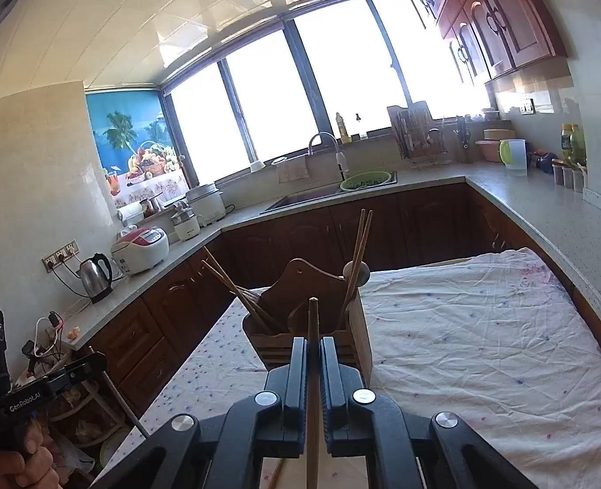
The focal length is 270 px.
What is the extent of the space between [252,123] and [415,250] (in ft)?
5.476

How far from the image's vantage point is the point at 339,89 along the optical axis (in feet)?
5.905

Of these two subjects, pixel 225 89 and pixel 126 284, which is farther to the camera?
pixel 225 89

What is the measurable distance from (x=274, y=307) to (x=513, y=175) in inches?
47.06

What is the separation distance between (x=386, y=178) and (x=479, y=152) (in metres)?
0.649

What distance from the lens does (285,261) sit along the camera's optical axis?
162.4 cm

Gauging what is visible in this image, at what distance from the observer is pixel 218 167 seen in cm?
237.5

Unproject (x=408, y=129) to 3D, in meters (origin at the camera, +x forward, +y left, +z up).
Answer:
(1.417, -0.629, 0.696)

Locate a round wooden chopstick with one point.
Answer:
(313, 435)

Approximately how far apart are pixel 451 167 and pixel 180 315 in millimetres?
1707

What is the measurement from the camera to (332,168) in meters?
1.845

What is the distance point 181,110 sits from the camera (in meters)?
2.241

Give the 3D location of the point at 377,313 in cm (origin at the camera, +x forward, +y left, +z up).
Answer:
(48.7, -14.5, -12.9)

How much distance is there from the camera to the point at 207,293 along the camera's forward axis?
1.479 meters

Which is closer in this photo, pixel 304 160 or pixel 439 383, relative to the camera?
pixel 439 383

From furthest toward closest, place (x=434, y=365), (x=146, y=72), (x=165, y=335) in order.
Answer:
1. (x=146, y=72)
2. (x=165, y=335)
3. (x=434, y=365)

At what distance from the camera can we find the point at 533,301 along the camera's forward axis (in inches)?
13.40

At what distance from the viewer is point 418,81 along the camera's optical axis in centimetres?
158.1
